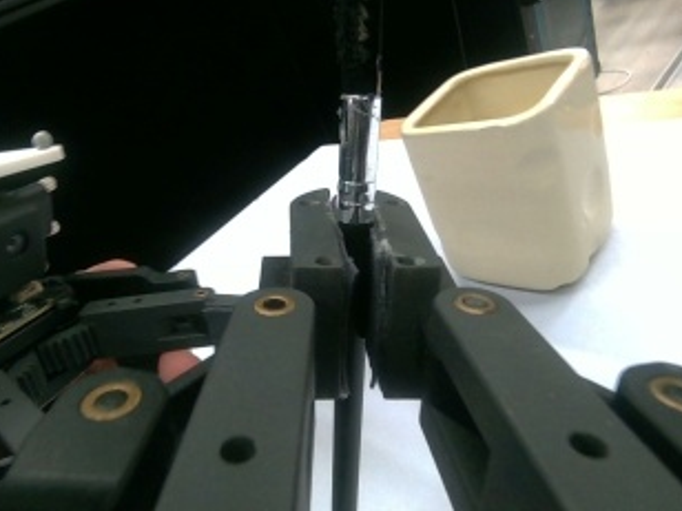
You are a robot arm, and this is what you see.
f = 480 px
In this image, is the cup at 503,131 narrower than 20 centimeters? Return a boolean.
True
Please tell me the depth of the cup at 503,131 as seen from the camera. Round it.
21 centimeters
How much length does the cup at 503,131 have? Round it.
13 centimeters
